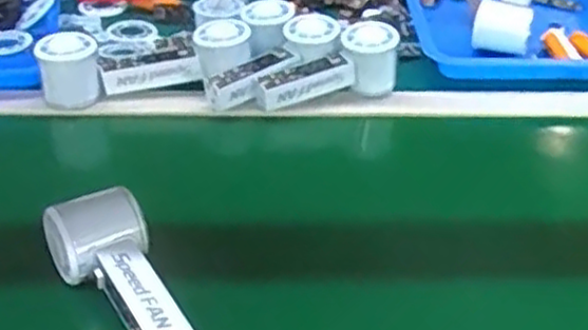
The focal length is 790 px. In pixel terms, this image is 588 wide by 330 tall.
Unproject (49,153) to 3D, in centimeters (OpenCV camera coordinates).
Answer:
(-25.3, -1.2, 82.6)

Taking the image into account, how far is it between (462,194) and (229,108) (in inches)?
11.30

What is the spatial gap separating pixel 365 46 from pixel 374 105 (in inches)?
2.52

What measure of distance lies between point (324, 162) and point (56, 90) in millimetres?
284

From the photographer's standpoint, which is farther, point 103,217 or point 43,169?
point 43,169

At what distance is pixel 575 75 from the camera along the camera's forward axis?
2.728 feet

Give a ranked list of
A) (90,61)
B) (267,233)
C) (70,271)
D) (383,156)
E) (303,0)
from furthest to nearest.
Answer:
(303,0)
(383,156)
(90,61)
(267,233)
(70,271)

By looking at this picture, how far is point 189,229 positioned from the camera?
62.9 centimetres

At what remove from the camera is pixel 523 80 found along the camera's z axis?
0.834 metres

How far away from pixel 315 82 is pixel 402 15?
0.219m

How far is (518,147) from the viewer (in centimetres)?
83.3

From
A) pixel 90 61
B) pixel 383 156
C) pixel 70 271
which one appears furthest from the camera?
pixel 383 156

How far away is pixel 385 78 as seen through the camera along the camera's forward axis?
80.4 cm

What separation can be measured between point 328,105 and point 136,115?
0.632 feet

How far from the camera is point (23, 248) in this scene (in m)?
0.624

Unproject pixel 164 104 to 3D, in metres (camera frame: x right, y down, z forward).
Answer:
(-0.130, -0.060, 0.795)

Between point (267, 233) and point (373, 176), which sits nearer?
point (267, 233)

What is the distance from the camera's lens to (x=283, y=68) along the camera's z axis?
787 millimetres

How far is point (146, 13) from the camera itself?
3.108 feet

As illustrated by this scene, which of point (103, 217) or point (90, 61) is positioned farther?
point (90, 61)

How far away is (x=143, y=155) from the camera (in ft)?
2.778

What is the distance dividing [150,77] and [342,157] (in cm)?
21.8

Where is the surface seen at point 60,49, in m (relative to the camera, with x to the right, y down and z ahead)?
(-0.219, -0.109, 0.750)
